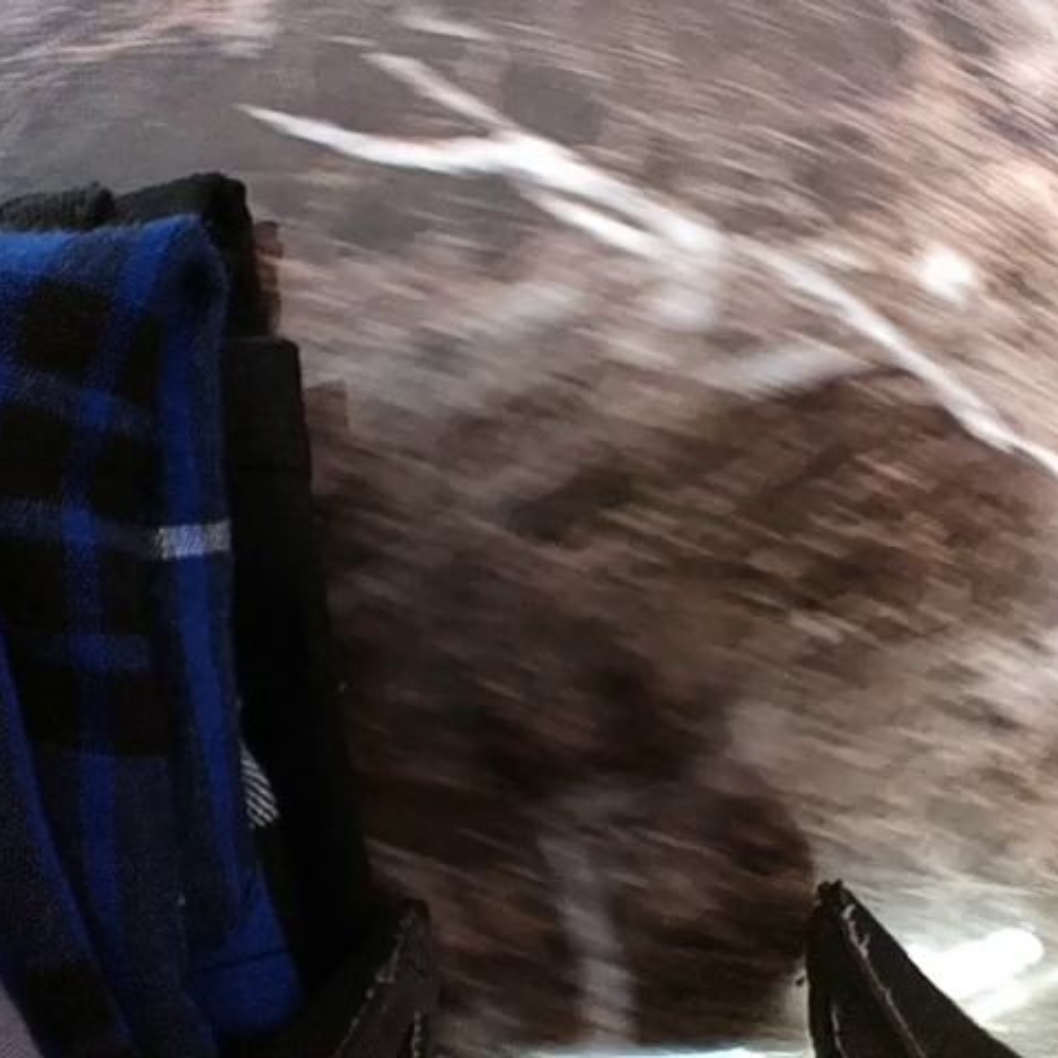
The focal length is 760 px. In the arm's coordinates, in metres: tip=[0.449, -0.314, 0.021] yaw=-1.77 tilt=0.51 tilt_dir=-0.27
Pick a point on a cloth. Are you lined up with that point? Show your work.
Cloth: pixel (137, 732)
Spot straight below the gripper: (624, 922)
Gap right in the picture ≈ -0.048 m
Gap up in the picture ≈ 0.032 m
Picture right, in the arm's axes = (cos(yaw), sin(yaw)) = (cos(-1.77), sin(-1.77)) = (-0.198, -0.980)
Picture up, in the arm's axes = (-sin(yaw), cos(yaw)) = (0.980, -0.198)
Move = gap right · picture right + gap up · picture up = -0.048 · (-0.198, -0.980) + 0.032 · (0.980, -0.198) = (0.041, 0.041) m
New position = tip + move = (0.449, -0.314) + (0.041, 0.041) = (0.490, -0.273) m
Distance to move = √(0.041² + 0.041²) = 0.058 m
Lined up (within 0.02 m)? 0.058 ≥ 0.02, so no
